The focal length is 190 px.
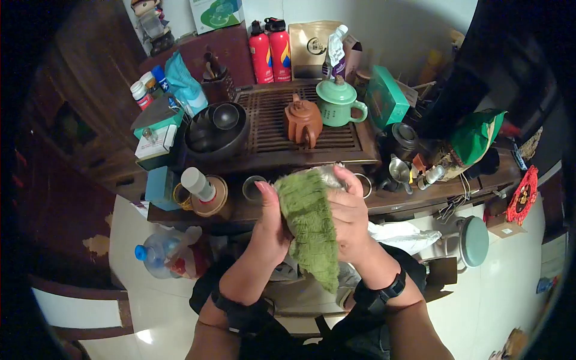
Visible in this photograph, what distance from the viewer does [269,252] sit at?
0.214 m

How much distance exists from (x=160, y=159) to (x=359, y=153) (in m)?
0.539

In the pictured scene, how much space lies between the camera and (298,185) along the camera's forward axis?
0.212 m

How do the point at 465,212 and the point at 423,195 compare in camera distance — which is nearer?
the point at 423,195

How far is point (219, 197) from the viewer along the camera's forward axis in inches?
15.11

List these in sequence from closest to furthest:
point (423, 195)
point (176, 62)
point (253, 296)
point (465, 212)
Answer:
1. point (253, 296)
2. point (176, 62)
3. point (423, 195)
4. point (465, 212)

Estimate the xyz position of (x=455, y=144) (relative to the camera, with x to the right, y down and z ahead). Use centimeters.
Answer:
(39.7, -9.9, 31.9)

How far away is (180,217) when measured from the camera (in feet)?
1.549

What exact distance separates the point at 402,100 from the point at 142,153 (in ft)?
2.332

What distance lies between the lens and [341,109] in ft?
1.335

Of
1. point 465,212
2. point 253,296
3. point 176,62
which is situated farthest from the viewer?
point 465,212

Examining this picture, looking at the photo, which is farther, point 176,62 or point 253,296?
point 176,62

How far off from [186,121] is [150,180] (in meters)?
0.190

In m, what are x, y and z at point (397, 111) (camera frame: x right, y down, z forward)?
(0.255, -0.180, 0.380)

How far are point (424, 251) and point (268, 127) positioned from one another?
36.89 inches

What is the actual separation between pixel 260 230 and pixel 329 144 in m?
0.306

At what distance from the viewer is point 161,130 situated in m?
0.393

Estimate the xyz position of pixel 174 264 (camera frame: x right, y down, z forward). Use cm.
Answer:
(-39.1, 26.1, 47.1)

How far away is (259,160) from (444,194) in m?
0.594

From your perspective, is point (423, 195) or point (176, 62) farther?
point (423, 195)

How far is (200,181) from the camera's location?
32.4cm

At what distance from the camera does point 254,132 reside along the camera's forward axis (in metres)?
0.451

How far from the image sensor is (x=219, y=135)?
420 mm
